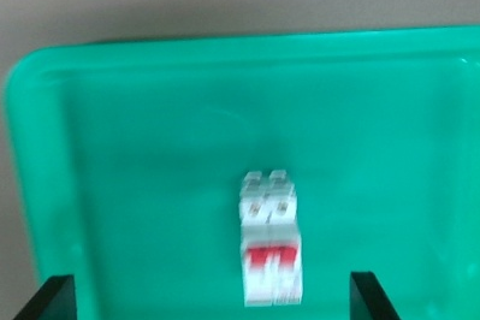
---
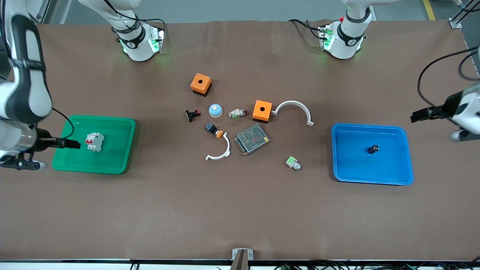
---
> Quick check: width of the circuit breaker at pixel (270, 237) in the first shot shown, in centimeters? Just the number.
3.6
